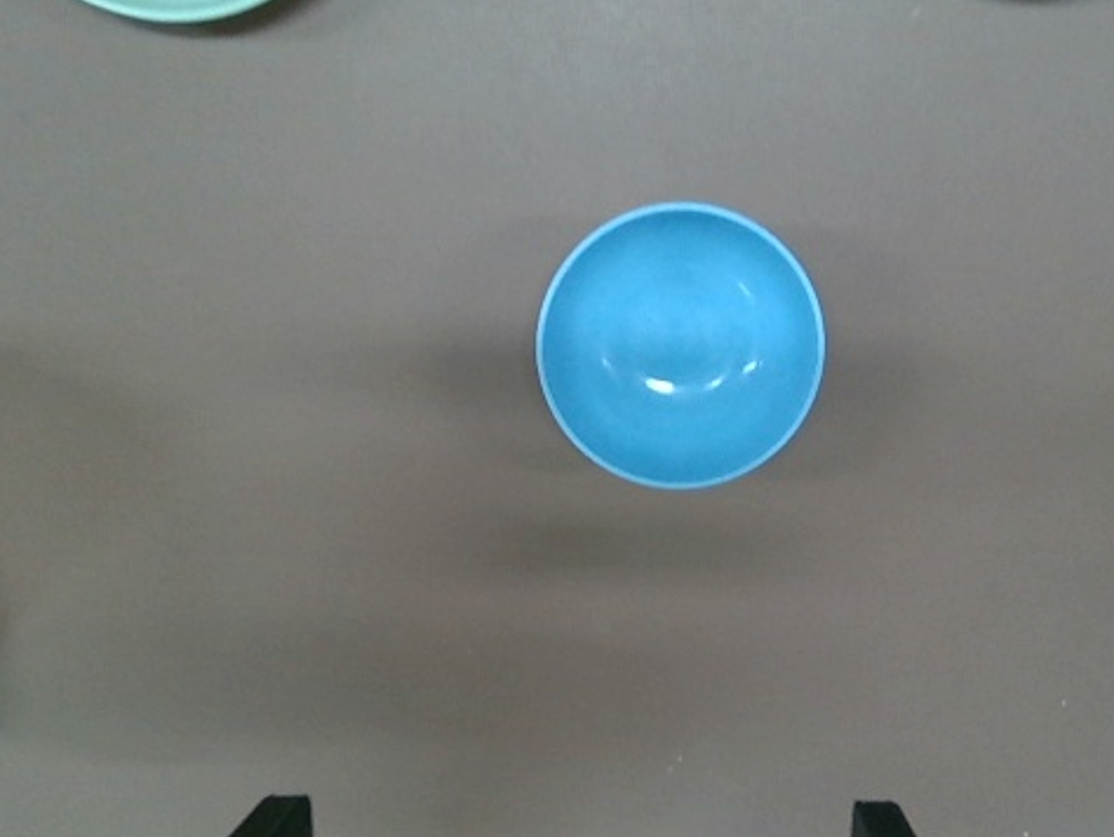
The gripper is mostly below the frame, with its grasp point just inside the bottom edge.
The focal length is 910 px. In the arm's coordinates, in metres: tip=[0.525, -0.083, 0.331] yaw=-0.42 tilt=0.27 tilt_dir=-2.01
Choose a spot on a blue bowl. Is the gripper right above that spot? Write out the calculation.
Blue bowl: at (680, 325)
Going straight down, the gripper lands at: (624, 378)
Offset right in the image ≈ 0.029 m
Offset up in the image ≈ 0.026 m
Image right, in the arm's axes = (cos(yaw), sin(yaw)) = (cos(-0.42), sin(-0.42)) = (0.913, -0.408)
Image up, in the arm's axes = (-sin(yaw), cos(yaw)) = (0.408, 0.913)
Move = offset right · image right + offset up · image up = 0.029 · (0.913, -0.408) + 0.026 · (0.408, 0.913) = (0.037, 0.012) m
Target = tip + move = (0.525, -0.083) + (0.037, 0.012) = (0.562, -0.071) m
Length of the move = √(0.037² + 0.012²) = 0.039 m
Lined up (within 0.02 m)? 0.039 ≥ 0.02, so no
